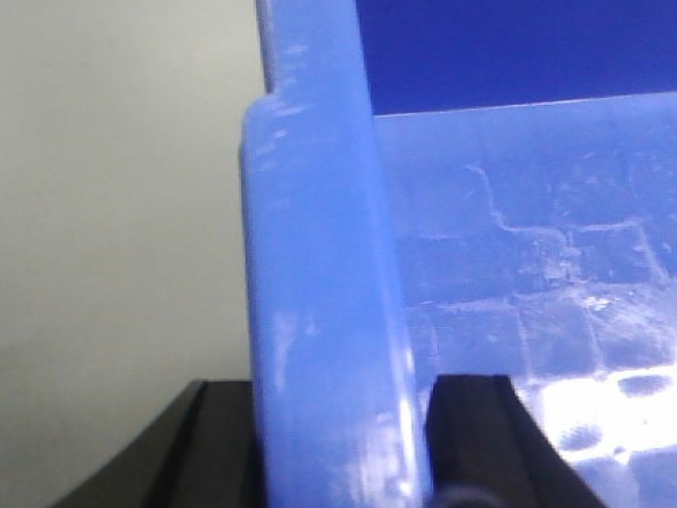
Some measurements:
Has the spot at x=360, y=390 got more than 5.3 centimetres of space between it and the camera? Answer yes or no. Yes
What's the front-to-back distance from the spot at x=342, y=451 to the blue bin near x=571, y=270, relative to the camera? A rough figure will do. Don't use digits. Twenty centimetres
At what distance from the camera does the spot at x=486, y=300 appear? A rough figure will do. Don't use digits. Twenty-eight centimetres
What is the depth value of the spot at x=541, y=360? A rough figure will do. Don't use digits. Twenty-seven centimetres
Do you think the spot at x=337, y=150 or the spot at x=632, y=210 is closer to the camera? The spot at x=337, y=150
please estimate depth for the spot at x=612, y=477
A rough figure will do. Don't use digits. Twenty-six centimetres
